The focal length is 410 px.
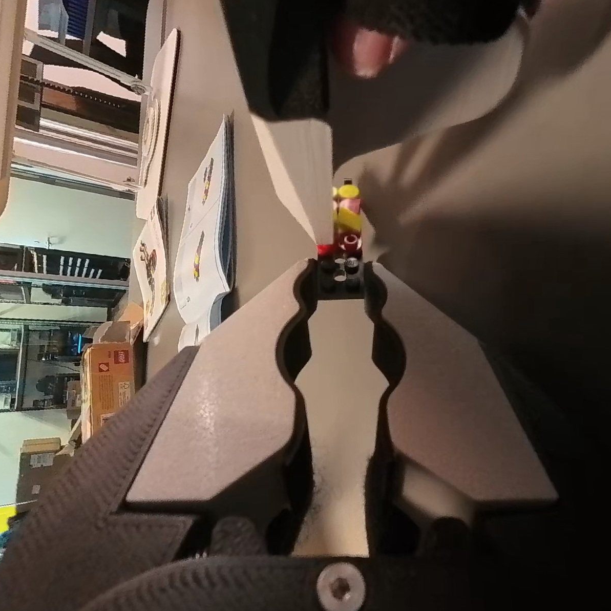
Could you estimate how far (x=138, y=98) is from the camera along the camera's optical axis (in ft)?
10.859

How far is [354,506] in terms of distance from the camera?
0.151 meters

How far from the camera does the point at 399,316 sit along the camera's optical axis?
0.341 ft

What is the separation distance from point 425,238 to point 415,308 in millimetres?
35

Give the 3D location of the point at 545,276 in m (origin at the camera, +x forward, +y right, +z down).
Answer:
(0.095, 0.059, -0.007)

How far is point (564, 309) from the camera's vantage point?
0.091 m

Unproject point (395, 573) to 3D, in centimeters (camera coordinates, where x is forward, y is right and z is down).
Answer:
(5.0, 1.2, 3.4)

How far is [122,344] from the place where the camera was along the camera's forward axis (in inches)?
19.79

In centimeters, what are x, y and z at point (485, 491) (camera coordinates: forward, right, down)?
(6.2, 2.9, 3.0)

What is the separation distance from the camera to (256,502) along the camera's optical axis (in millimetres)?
68

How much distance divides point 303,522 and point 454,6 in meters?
0.185

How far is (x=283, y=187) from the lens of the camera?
0.347ft

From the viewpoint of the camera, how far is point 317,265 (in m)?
0.141

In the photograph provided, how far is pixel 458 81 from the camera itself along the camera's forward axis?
0.088 meters
